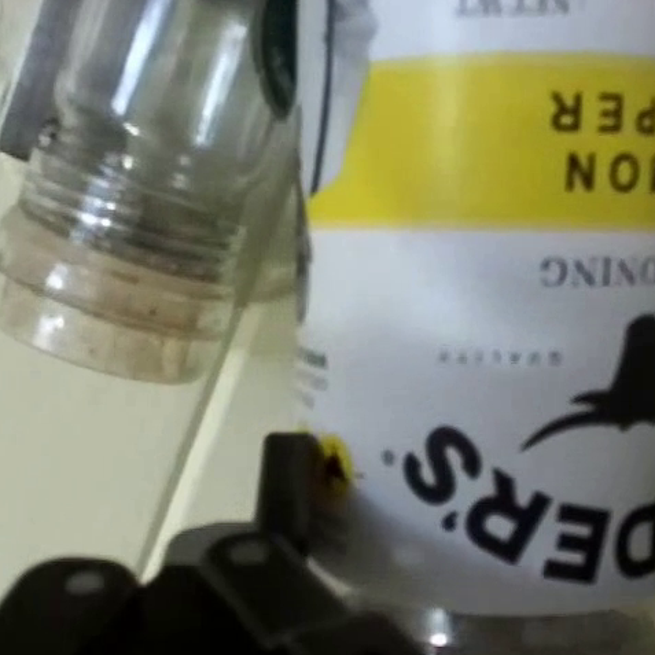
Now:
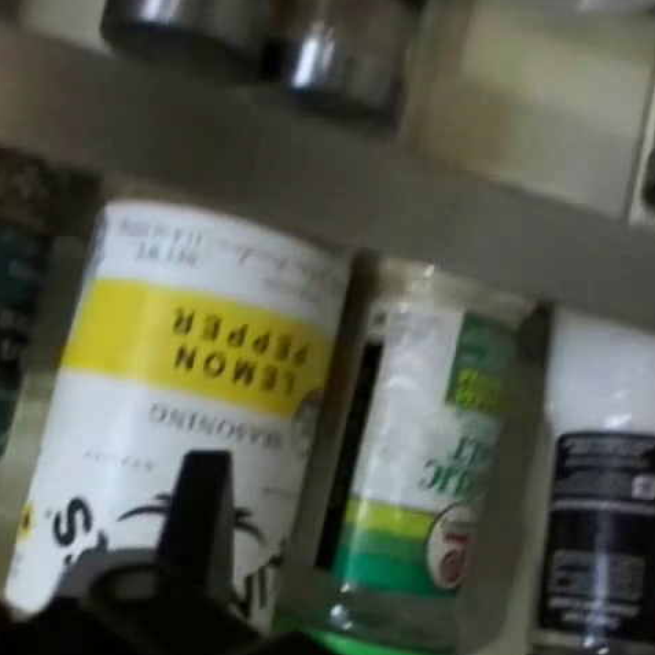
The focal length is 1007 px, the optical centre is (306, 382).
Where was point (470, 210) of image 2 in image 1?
out of view
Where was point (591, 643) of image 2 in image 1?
out of view
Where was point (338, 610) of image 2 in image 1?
hidden
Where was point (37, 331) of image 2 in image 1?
out of view
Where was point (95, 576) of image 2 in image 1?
on the gripper
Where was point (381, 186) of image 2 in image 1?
out of view
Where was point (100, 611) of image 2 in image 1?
on the gripper
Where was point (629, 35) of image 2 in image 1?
out of view
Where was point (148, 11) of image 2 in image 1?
out of view
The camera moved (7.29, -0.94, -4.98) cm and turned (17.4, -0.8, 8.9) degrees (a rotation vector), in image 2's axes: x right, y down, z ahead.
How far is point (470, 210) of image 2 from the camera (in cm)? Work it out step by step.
Match in image 1: out of view, so can't triangulate
Estimated depth ≈ 23.7 cm
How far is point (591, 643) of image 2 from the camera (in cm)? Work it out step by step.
Match in image 1: out of view, so can't triangulate
Estimated depth ≈ 24.4 cm
